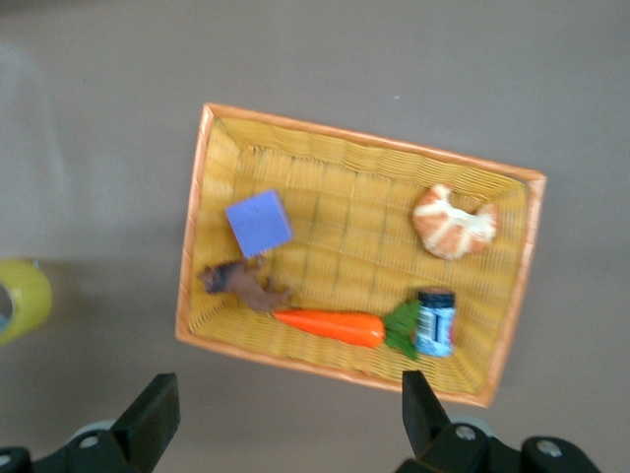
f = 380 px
The range from the camera to the yellow basket at [365, 138] is 42 cm.
The distance between the camera and the tape at [21, 295] comes out to 49 cm.
Measured from the camera, the point at [94, 31] is 49 cm away.
